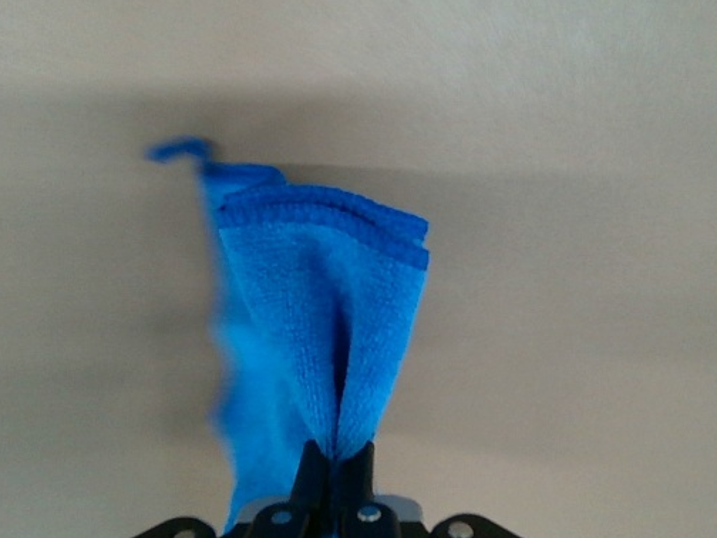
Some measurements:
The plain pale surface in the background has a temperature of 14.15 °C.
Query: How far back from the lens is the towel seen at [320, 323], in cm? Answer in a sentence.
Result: The towel seen at [320, 323] has a depth from the camera of 16.9 centimetres.
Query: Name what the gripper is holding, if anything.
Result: The gripper is holding a blue cloth.
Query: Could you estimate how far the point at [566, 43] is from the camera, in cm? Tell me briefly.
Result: The point at [566, 43] sits 23.2 centimetres from the camera.
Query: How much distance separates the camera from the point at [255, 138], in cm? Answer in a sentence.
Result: By my estimate, the point at [255, 138] is 25.0 centimetres from the camera.
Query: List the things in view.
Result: A blue cloth, a black gripper and a plain beige surface are in view.
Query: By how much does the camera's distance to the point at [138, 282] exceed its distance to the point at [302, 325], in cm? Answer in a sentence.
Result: The distance from the camera to the point at [138, 282] exceeds that to the point at [302, 325] by 10.5 centimetres.
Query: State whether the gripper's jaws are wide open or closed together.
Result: Closed together
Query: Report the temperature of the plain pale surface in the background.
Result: The pale surface has a temperature of 14.15 °C.
